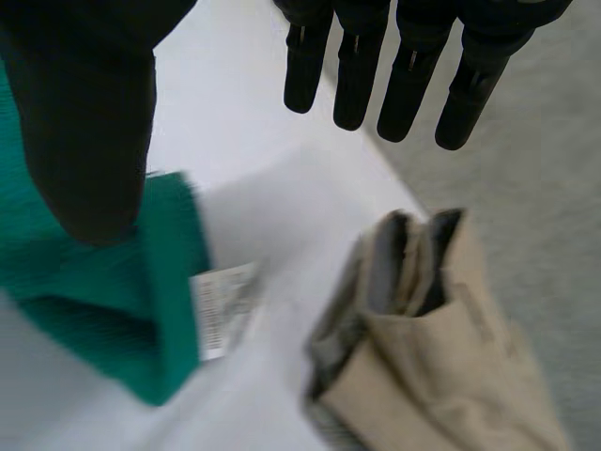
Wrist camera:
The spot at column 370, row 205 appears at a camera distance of 50 centimeters.
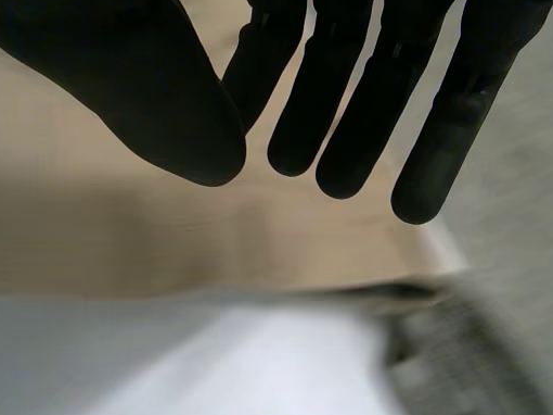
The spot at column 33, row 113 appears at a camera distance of 23 centimeters.
